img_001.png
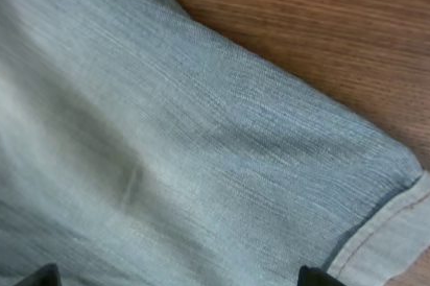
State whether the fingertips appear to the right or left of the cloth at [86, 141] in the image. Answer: Right
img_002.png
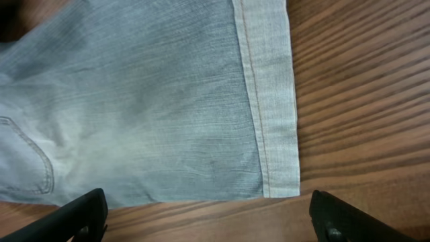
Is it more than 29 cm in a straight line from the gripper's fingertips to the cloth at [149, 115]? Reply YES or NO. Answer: NO
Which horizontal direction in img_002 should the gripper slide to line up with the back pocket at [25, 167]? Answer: Left
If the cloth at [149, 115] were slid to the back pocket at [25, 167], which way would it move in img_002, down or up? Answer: Down
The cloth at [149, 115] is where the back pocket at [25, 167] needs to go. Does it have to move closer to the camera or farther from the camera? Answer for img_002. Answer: Closer
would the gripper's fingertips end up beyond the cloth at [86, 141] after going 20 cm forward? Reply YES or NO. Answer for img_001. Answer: YES
